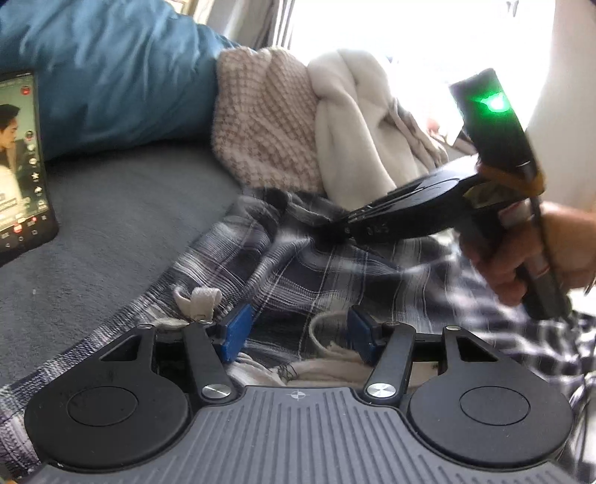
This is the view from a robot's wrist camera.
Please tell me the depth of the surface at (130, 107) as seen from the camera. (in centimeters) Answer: Estimated at 24.3 centimeters.
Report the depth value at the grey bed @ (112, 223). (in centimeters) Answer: 18.5 centimeters from the camera.
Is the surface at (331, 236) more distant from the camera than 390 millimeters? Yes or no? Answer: no
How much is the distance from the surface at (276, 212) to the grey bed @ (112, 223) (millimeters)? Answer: Roughly 138 millimeters.
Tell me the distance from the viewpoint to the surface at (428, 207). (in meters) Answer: Estimated at 0.144 meters.
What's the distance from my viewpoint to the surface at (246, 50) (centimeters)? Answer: The depth is 34.8 centimeters.
